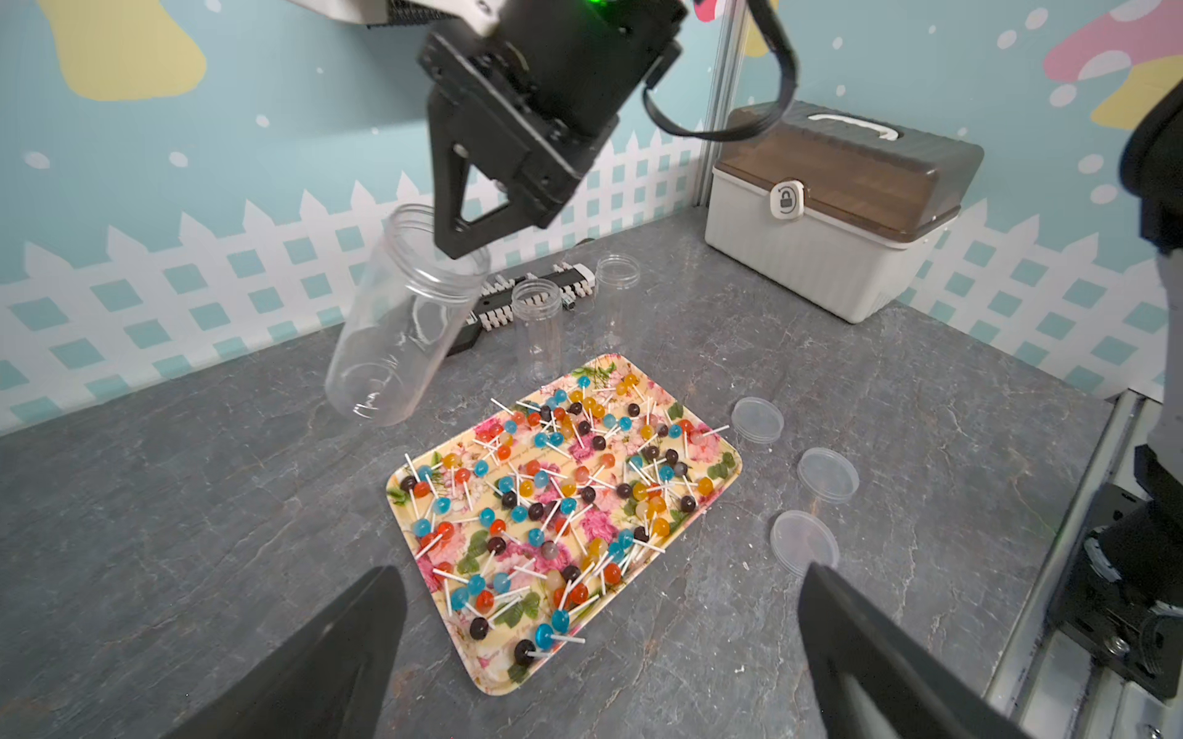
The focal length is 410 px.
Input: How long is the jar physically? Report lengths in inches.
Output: 4.1
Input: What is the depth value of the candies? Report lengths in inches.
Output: 15.1
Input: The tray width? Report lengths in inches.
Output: 8.1
